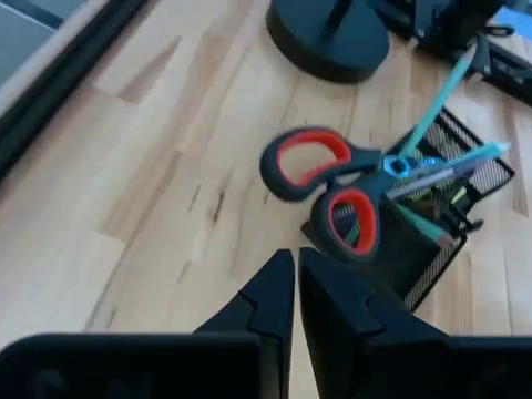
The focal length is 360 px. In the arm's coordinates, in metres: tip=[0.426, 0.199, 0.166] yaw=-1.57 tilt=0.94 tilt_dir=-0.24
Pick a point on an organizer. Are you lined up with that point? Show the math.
Organizer: pixel (407, 269)
Going straight down, the gripper lands at: (207, 352)
Gap right in the picture ≈ 0.156 m
Gap up in the picture ≈ 0.067 m
Picture right, in the arm's axes = (cos(yaw), sin(yaw)) = (cos(-1.57), sin(-1.57)) = (0.001, -1.000)
Picture up, in the arm's axes = (-sin(yaw), cos(yaw)) = (1.000, 0.001)
Move = gap right × picture right + gap up × picture up = 0.156 × (0.001, -1.000) + 0.067 × (1.000, 0.001) = (0.067, -0.156) m
Target = tip + move = (0.426, 0.199) + (0.067, -0.156) = (0.493, 0.043) m
Distance to move = √(0.067² + (-0.156)²) = 0.170 m
Lined up (within 0.02 m)? 0.170 ≥ 0.02, so no
